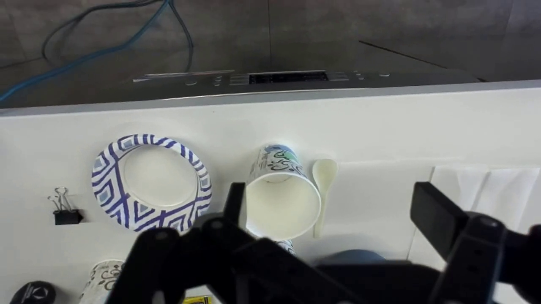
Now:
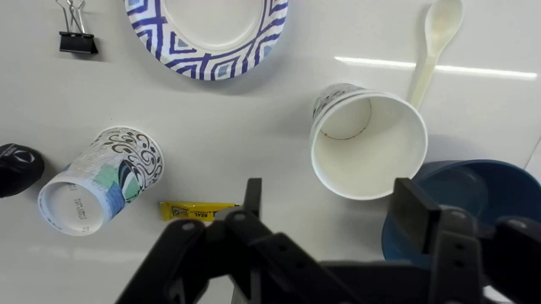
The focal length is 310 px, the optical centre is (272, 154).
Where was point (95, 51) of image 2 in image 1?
[81, 218]
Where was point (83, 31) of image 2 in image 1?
[70, 208]
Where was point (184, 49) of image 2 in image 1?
[145, 212]
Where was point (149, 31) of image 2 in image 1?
[118, 211]
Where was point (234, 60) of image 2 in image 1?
[182, 218]
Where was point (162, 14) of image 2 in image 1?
[125, 192]
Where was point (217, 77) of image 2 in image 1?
hidden
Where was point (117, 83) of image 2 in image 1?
[101, 234]
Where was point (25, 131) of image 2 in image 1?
[36, 272]
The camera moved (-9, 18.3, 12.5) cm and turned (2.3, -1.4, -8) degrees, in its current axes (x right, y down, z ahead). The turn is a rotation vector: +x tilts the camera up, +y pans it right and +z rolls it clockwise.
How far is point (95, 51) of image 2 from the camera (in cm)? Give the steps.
Match in image 1: (81, 218)
Lens distortion: small
Corrected for the turn = (81, 218) rotated by (-2.3, 1.4, 8) degrees = (82, 203)
Shift in y = 203 - 51 = 152 px
Pixels from centre = 203 - 154 = 49 px
Depth = (focal length * move down - pixels from centre * move ahead) / shift = (310 * 18.3 - 49 * 12.5) / 152 = (5673 - 612.5) / 152 = 5060.5 / 152 = 33.3 cm
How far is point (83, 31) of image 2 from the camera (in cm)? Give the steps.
Match in image 1: (70, 208)
Lens distortion: small
Corrected for the turn = (70, 208) rotated by (-2.3, 1.4, 8) degrees = (73, 192)
Shift in y = 192 - 31 = 161 px
Pixels from centre = 192 - 154 = 38 px
Depth = (focal length * move down - pixels from centre * move ahead) / shift = (310 * 18.3 - 38 * 12.5) / 161 = (5673 - 475) / 161 = 5198 / 161 = 32.3 cm
